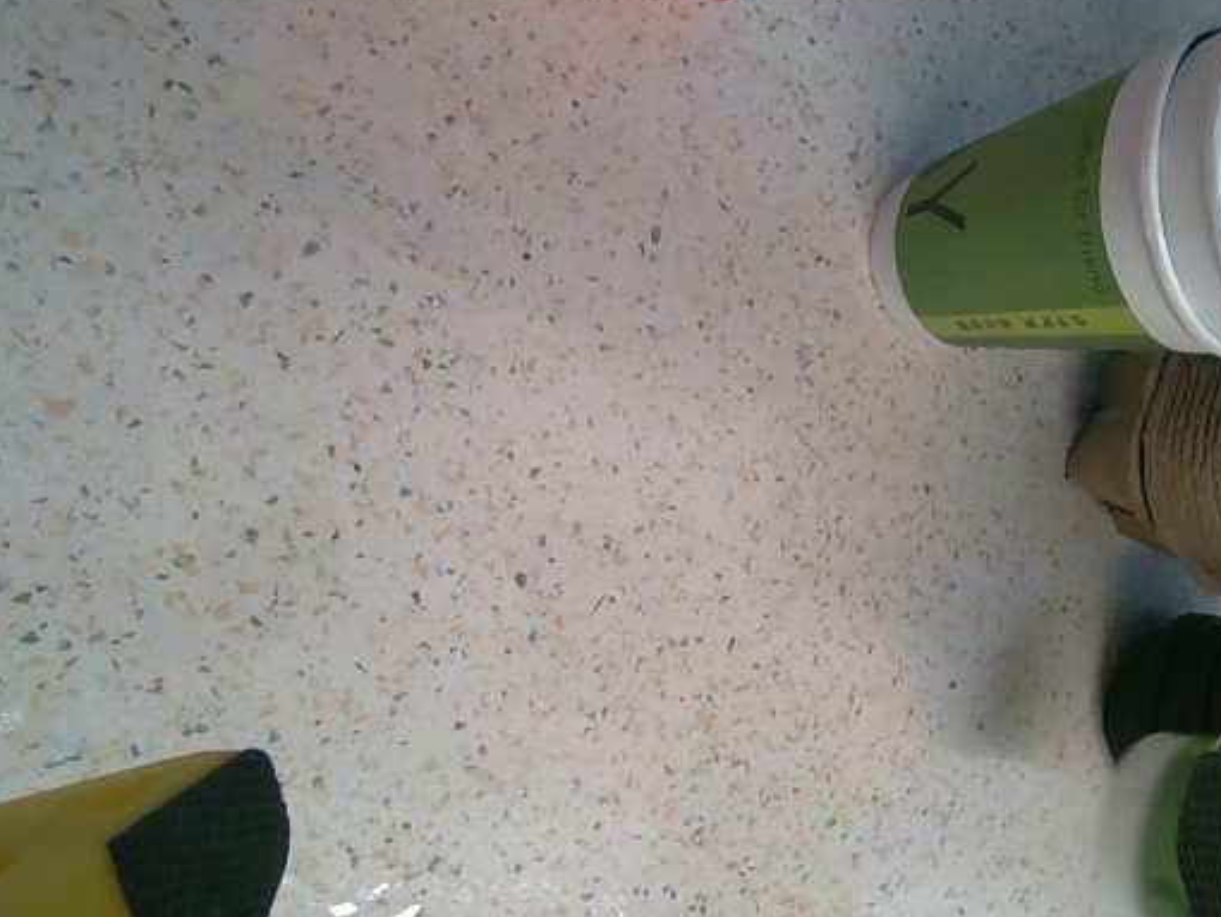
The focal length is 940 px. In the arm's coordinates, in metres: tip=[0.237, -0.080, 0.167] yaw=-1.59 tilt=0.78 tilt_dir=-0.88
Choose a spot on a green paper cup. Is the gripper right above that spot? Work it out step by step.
Green paper cup: pixel (1023, 240)
Spot straight below the gripper: (337, 606)
Offset right in the picture ~ 0.165 m
Offset up in the picture ~ 0.097 m
Picture right, in the arm's axes = (cos(yaw), sin(yaw)) = (cos(-1.59), sin(-1.59)) = (-0.019, -1.000)
Picture up, in the arm's axes = (-sin(yaw), cos(yaw)) = (1.000, -0.019)
Move = offset right * picture right + offset up * picture up = 0.165 * (-0.019, -1.000) + 0.097 * (1.000, -0.019) = (0.094, -0.167) m
Goal = tip + move = (0.237, -0.080) + (0.094, -0.167) = (0.331, -0.247) m
Distance to move = sqrt(0.094**2 + (-0.167)**2) = 0.192 m
Lined up (within 0.02 m)? 0.192 >= 0.02, so no
